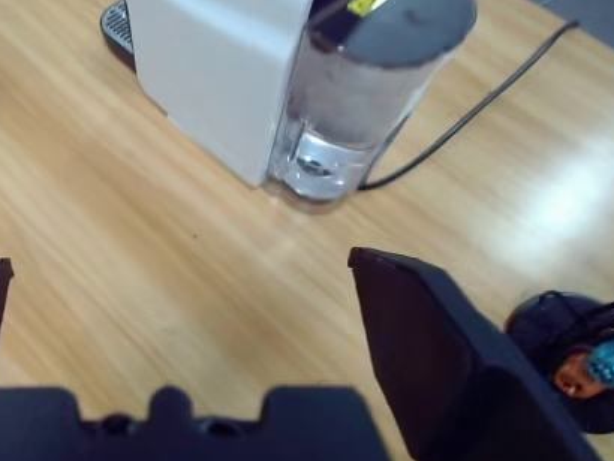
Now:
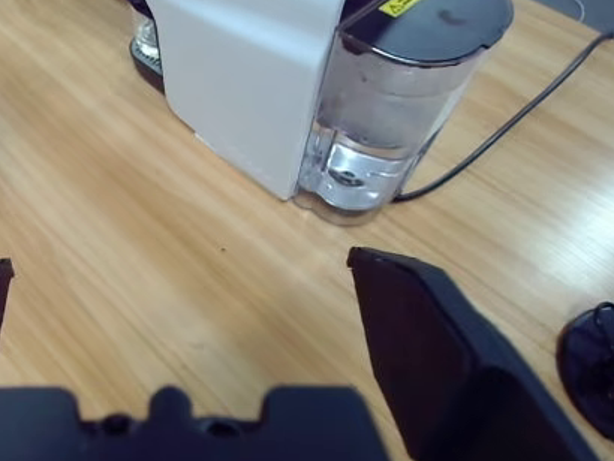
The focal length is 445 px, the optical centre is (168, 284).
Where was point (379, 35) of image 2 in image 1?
[346, 33]
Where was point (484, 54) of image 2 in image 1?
[446, 56]
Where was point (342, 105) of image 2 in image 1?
[310, 99]
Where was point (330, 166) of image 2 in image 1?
[298, 156]
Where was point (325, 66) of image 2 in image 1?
[294, 61]
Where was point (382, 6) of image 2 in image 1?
[351, 3]
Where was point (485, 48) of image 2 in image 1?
[447, 50]
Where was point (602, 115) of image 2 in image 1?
[561, 105]
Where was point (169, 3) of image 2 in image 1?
out of view
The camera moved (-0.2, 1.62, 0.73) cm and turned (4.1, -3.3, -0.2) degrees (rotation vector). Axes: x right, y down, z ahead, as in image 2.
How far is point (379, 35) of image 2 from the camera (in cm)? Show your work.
In image 1: (346, 33)
Lens distortion: small
Without the rotation = (346, 33) rotated by (-4.1, 3.3, 0.2) degrees = (370, 69)
Disparity in y = 69 - 35 = 34 px
Pixels from centre = 69 - 284 = -215 px
Depth = (focal length * move down - pixels from centre * move ahead) / disparity = (445 * 1.62 - (-215) * 0.73) / 34 = (720.9 - (-156.95)) / 34 = 877.85 / 34 = 25.8 cm
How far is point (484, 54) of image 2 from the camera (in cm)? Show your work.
In image 1: (446, 56)
Lens distortion: small
Without the rotation = (446, 56) rotated by (-4.1, 3.3, 0.2) degrees = (473, 88)
Disparity in y = 88 - 54 = 34 px
Pixels from centre = 88 - 284 = -196 px
Depth = (focal length * move down - pixels from centre * move ahead) / disparity = (445 * 1.62 - (-196) * 0.73) / 34 = (720.9 - (-143.08)) / 34 = 863.98 / 34 = 25.4 cm
